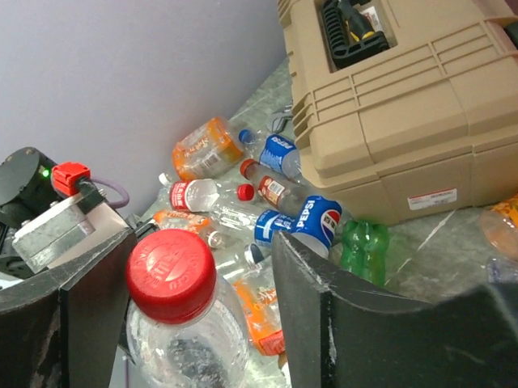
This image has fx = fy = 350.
Query: If the photo were a map with north at the top, would the green bottle seen at (364, 234) be north of the yellow-and-black screwdriver seen at (360, 27)?
Result: no
Query: Which of the yellow-and-black screwdriver seen at (360, 27) or the green bottle seen at (364, 234) survives longer if the picture is cropped downward from its top?
Result: the green bottle
Query: Suppose the green bottle seen at (364, 234) gets nudged to the right in the picture; would it end up more centred?
Result: no
